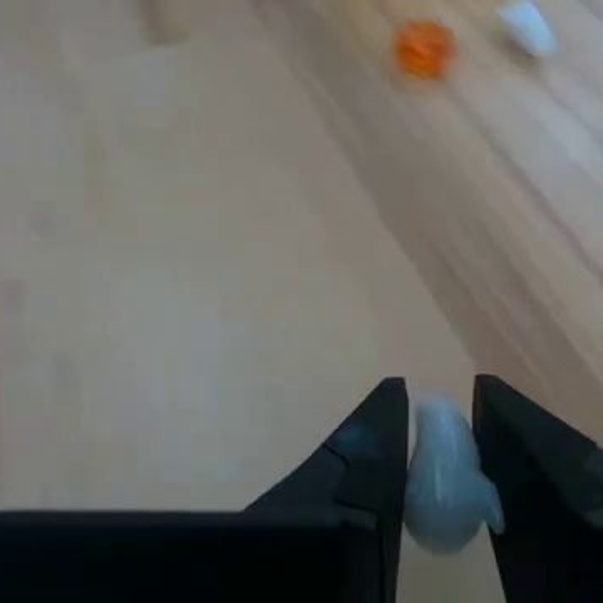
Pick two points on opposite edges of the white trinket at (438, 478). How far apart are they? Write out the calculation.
Real size ≈ 2.3 cm
Edges: (415, 420), (466, 544)
Size in pixels = sqrt((466 - 415)^2 + (544 - 420)^2) = 134 px
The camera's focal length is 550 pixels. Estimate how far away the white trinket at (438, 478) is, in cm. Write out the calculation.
Depth = focal length * real size / size in pixels = 550 * 2.3 / 134 = 9.4 cm
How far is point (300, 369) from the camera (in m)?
0.138
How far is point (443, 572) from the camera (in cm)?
11.6
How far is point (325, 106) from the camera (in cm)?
19.2
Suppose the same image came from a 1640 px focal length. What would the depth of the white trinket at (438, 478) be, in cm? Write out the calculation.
Depth = focal length * real size / size in pixels = 1640 * 2.3 / 134 = 28.1 cm
